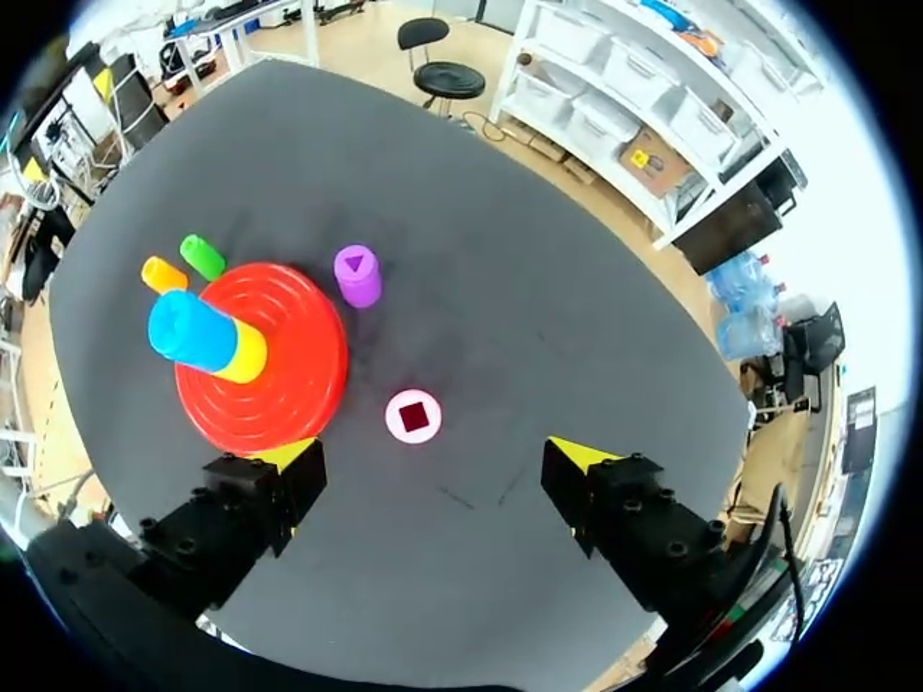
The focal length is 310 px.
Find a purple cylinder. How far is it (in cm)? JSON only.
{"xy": [356, 274], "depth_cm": 21.1}
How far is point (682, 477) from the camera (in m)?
0.256
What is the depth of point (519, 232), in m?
0.301
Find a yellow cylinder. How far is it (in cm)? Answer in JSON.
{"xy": [248, 361], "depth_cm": 19.0}
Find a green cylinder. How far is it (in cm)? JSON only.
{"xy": [204, 258], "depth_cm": 21.5}
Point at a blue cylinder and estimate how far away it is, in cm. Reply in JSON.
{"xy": [191, 332], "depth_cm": 12.3}
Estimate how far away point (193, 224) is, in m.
0.256
